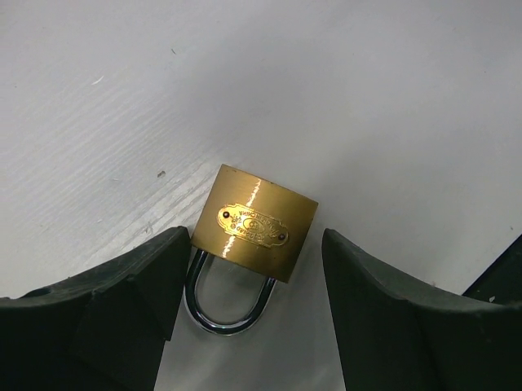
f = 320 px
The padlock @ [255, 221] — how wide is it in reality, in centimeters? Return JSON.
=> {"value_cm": 4.6}
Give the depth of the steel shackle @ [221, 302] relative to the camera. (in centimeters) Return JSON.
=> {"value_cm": 15.2}
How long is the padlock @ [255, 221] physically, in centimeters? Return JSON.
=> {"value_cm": 7.5}
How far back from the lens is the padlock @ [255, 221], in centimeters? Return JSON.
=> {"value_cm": 13.4}
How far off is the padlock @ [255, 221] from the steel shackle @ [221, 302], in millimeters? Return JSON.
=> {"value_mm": 47}
